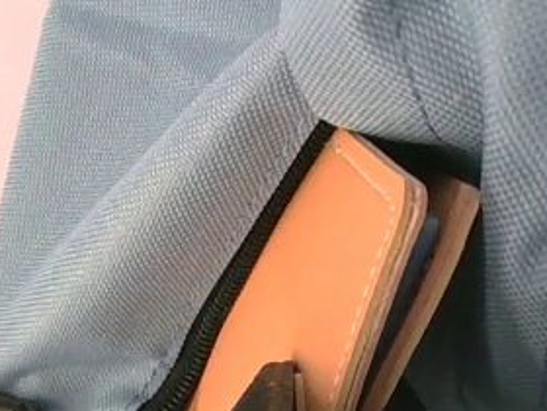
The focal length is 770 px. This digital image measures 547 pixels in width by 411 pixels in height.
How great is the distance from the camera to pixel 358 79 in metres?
0.124

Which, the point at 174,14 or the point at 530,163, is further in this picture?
the point at 174,14

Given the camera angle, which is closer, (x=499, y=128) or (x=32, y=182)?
(x=499, y=128)

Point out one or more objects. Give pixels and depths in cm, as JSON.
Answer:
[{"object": "case", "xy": [338, 288], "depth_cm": 12.1}]

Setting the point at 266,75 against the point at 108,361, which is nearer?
the point at 266,75

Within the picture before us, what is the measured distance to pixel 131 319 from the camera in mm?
171

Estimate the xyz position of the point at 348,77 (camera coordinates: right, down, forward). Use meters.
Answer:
(0.012, -0.020, 0.125)

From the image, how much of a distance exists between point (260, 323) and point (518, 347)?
5.1 centimetres

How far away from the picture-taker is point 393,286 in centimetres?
11.2

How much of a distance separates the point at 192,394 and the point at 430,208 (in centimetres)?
7.7

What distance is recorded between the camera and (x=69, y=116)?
0.612 ft

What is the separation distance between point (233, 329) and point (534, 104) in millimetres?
81

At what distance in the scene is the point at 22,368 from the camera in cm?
18.4

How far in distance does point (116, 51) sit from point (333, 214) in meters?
0.079

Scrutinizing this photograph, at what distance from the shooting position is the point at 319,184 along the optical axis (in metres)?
0.144

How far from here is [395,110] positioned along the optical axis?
12.2 centimetres

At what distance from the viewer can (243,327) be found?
156 mm

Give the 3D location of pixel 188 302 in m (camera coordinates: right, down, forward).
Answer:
(-0.018, 0.021, 0.167)
